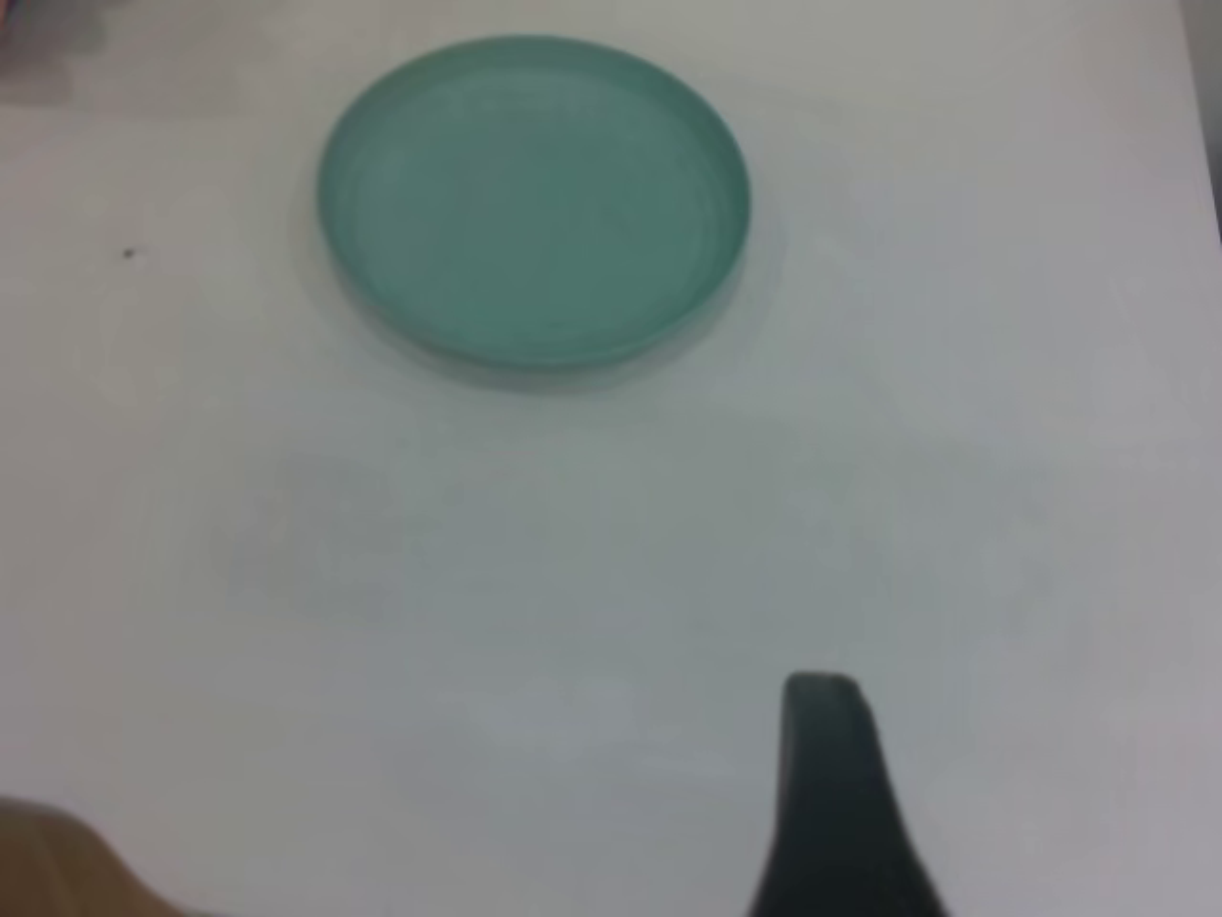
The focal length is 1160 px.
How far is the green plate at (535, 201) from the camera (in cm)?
55.1
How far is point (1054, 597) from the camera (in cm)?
48.2
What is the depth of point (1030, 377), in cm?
53.9
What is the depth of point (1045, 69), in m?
0.648
